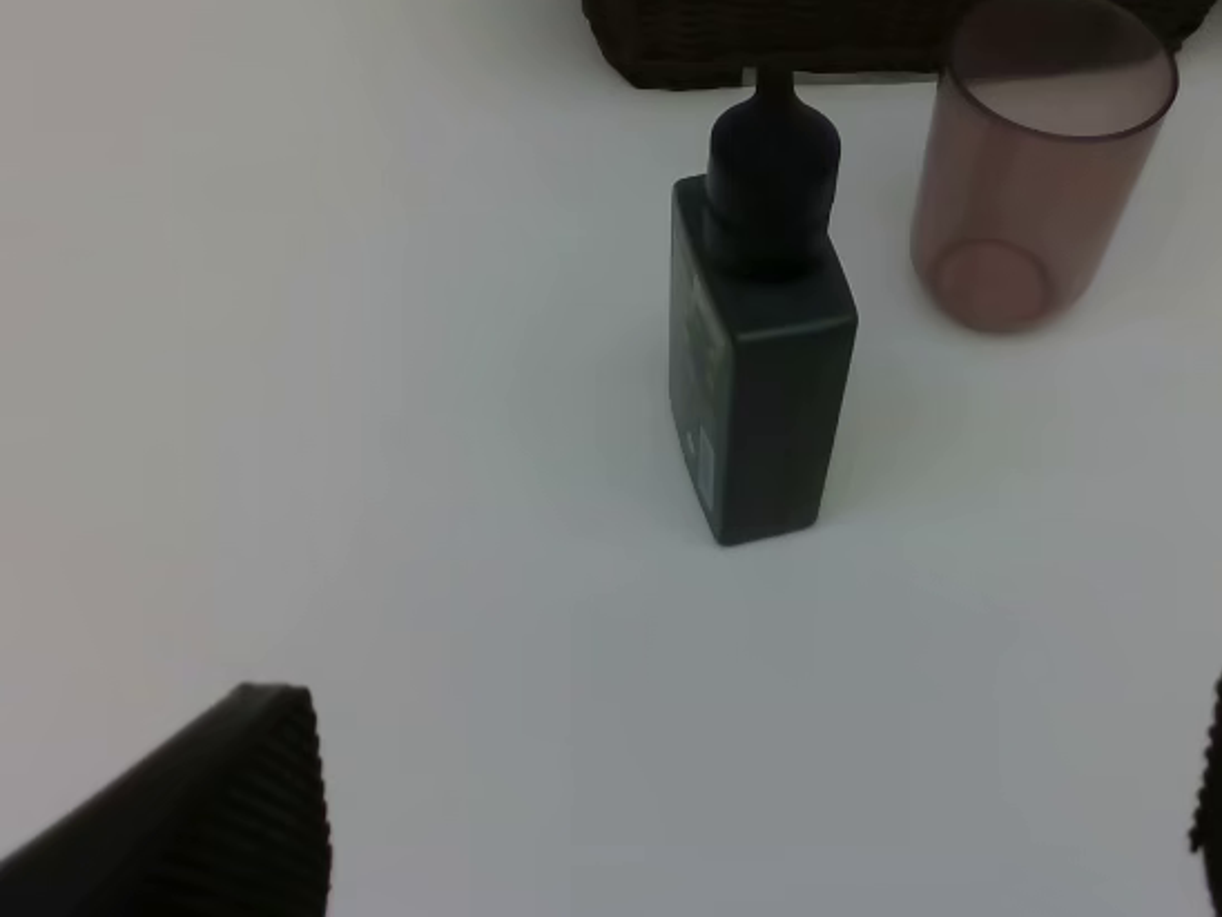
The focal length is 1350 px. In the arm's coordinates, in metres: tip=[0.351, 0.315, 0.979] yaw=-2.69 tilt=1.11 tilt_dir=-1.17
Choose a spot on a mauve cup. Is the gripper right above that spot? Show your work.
Mauve cup: pixel (1058, 85)
Spot straight below the gripper: below the image
Offset right in the image ≈ 0.114 m
Offset up in the image ≈ 0.280 m
Image right, in the arm's axes = (cos(yaw), sin(yaw)) = (cos(-2.69), sin(-2.69)) = (-0.900, -0.436)
Image up, in the arm's axes = (-sin(yaw), cos(yaw)) = (0.436, -0.900)
Move = offset right * image right + offset up * image up = 0.114 * (-0.900, -0.436) + 0.280 * (0.436, -0.900) = (0.019, -0.302) m
New position = tip + move = (0.351, 0.315) + (0.019, -0.302) = (0.370, 0.013) m
Length of the move = sqrt(0.019^2 + (-0.302)^2) = 0.303 m
Lined up (within 0.02 m)? 0.303 >= 0.02, so no
